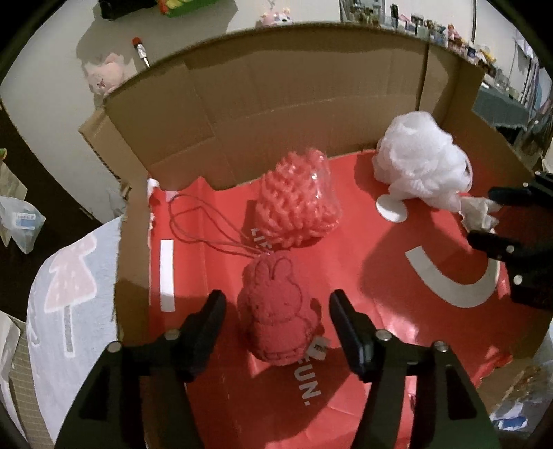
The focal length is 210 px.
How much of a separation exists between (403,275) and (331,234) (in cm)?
6.6

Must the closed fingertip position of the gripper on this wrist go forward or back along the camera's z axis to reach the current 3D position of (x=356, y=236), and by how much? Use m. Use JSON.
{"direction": "forward", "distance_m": 0.028}

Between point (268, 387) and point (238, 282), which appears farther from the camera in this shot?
point (238, 282)

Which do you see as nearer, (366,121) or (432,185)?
(432,185)

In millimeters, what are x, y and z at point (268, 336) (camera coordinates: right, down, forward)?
(-5, 53, 108)

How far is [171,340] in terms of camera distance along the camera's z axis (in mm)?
70

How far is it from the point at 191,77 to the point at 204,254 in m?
0.132

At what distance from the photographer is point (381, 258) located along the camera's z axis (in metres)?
0.147

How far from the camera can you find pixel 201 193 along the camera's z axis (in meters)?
0.178

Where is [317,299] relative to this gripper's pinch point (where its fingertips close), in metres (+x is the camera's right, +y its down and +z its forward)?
(0.028, 0.007, 0.009)

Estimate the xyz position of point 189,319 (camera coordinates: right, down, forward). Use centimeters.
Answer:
(-3.9, 3.6, 8.5)

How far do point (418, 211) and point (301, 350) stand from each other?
0.154 m

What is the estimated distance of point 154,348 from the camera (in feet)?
0.215

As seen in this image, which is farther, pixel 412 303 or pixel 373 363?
pixel 412 303

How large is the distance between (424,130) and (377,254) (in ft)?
0.366

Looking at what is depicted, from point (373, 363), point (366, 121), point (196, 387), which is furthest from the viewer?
point (366, 121)

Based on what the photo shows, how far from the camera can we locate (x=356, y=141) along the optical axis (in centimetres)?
19.2

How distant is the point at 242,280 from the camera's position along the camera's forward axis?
0.502 feet

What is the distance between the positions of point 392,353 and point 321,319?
0.073 m

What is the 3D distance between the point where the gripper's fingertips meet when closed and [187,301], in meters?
0.063

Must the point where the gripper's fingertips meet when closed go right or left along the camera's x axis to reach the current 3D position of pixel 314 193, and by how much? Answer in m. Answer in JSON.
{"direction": "right", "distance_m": 0.023}

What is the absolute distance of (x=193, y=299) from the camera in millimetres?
137

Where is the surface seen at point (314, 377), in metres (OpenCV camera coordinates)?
(0.024, 0.089, 0.115)

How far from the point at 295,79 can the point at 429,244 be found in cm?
17.0

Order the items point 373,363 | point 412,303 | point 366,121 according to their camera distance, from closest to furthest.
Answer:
point 373,363 → point 412,303 → point 366,121

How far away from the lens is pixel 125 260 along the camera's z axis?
0.104 m

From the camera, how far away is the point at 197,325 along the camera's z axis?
82mm
